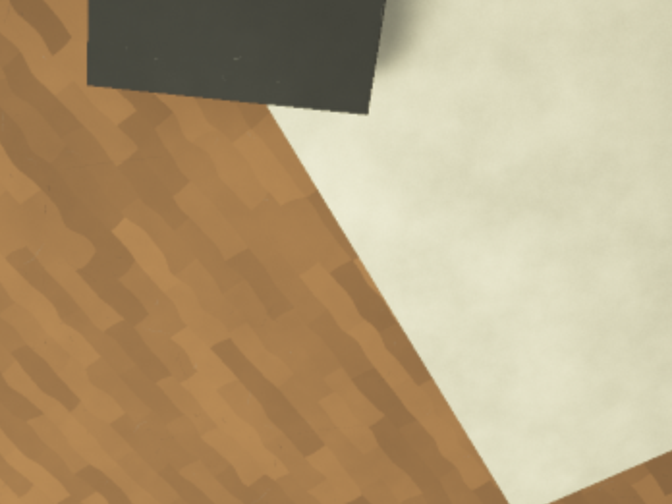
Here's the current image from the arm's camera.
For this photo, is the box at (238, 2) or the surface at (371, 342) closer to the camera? The box at (238, 2)
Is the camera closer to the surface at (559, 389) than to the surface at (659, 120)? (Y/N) N
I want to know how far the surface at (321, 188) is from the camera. 38.6 centimetres
